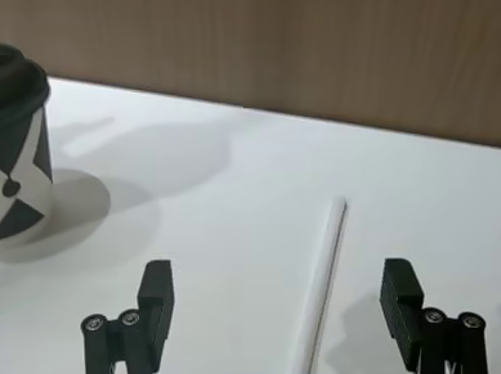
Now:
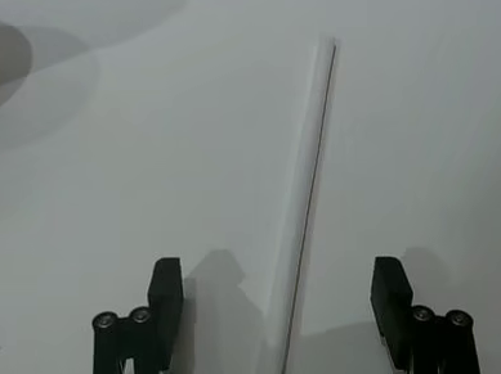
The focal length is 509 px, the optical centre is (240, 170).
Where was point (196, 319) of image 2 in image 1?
out of view
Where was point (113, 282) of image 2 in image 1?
out of view
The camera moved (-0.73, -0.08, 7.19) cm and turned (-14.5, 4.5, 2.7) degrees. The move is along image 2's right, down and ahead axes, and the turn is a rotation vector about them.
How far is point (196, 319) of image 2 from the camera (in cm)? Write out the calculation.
Same point in image 1: out of view, so can't triangulate
Depth by eye: about 18.3 cm
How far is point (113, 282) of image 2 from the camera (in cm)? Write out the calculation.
Same point in image 1: out of view, so can't triangulate
Depth by eye: about 19.0 cm
